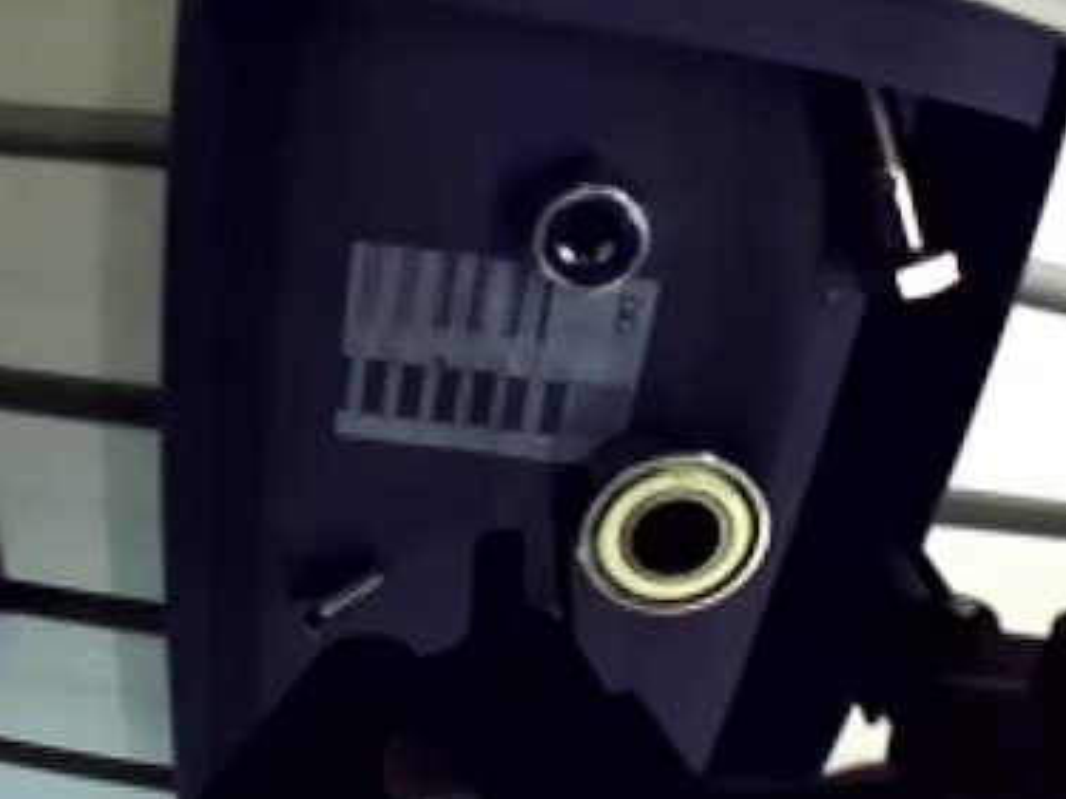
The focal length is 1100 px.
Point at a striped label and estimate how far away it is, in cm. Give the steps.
Pixel: (493, 359)
Edges: (345, 338), (639, 373)
Size in pixels = sqrt((639 - 345)^2 + (373 - 338)^2) = 296 px
Actual size: about 5.0 cm
Distance from the camera = focal length * actual size / size in pixels = 1100 * 5.0 / 296 = 18.6 cm
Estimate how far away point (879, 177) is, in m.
0.158
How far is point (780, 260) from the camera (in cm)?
17.5
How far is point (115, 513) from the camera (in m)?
0.203
